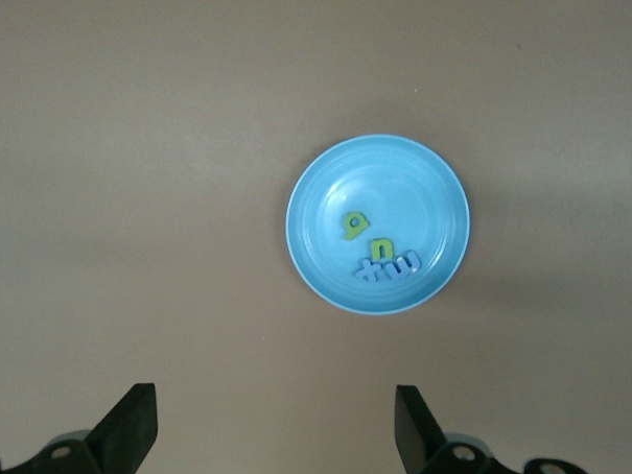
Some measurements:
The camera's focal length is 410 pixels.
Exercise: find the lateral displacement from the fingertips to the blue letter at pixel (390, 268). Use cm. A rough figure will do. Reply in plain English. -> 11 cm to the right, approximately.
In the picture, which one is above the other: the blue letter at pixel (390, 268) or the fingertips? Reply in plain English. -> In the picture, the blue letter at pixel (390, 268) is above the fingertips.
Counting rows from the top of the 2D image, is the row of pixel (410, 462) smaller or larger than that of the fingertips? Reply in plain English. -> The row number is larger for pixel (410, 462).
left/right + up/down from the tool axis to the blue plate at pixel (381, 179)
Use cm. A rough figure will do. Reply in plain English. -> Slide 10 cm to the right and 12 cm up.
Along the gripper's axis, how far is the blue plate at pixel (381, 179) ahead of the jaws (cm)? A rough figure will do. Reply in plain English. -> About 30 cm, forward only.
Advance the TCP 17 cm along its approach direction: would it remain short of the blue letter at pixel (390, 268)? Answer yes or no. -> yes
